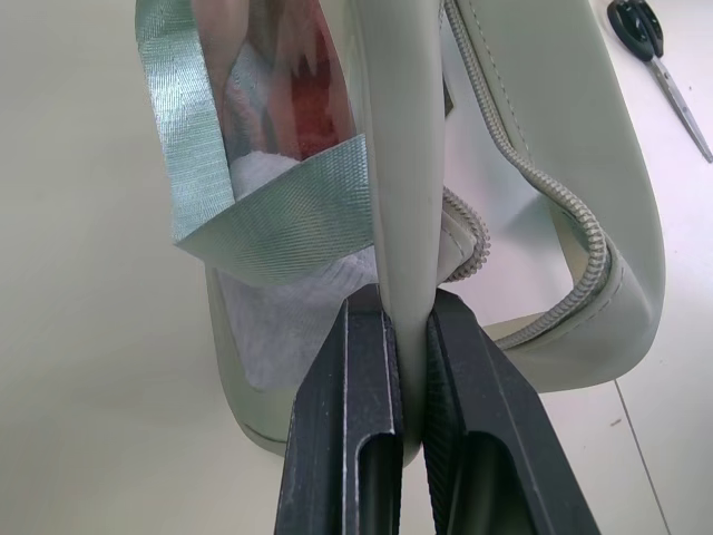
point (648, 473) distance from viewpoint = 10.5 inches
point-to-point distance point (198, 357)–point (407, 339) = 5.5 inches
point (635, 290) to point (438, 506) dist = 2.4 inches
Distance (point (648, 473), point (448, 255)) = 10.9 inches
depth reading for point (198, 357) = 7.5 inches
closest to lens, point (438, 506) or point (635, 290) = point (438, 506)
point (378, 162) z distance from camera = 2.9 inches
